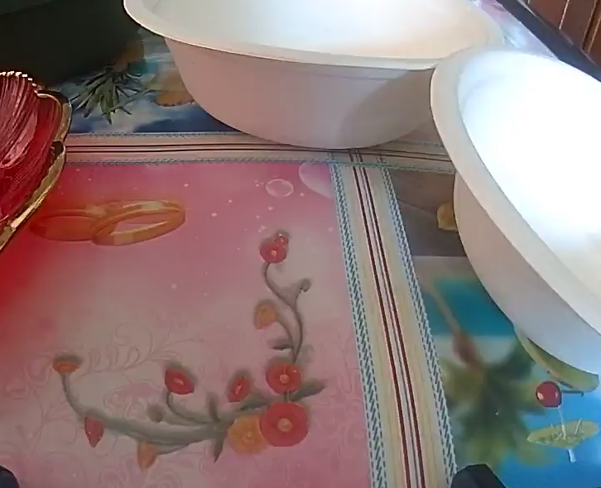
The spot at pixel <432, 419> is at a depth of 12.1 centimetres.
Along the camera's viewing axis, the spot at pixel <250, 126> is 18.2 centimetres out.
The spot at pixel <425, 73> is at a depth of 14.3 centimetres.
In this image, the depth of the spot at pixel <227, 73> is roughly 15.2 centimetres.
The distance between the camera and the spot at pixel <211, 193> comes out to 17.3 centimetres.
